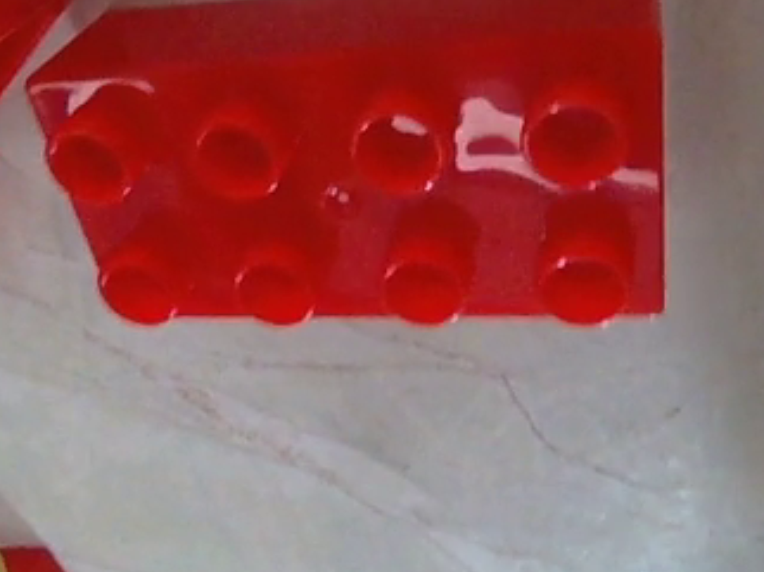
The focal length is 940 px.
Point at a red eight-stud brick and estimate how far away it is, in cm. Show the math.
Position in the image: (385, 176)
Edges: (70, 194), (661, 139)
Size in pixels = sqrt((661 - 70)^2 + (194 - 139)^2) = 594 px
True size ≈ 5.9 cm
Depth = focal length * true size / size in pixels = 940 * 5.9 / 594 = 9.3 cm
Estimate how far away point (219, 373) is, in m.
0.141
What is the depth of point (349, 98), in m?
0.089
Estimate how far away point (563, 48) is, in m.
0.082
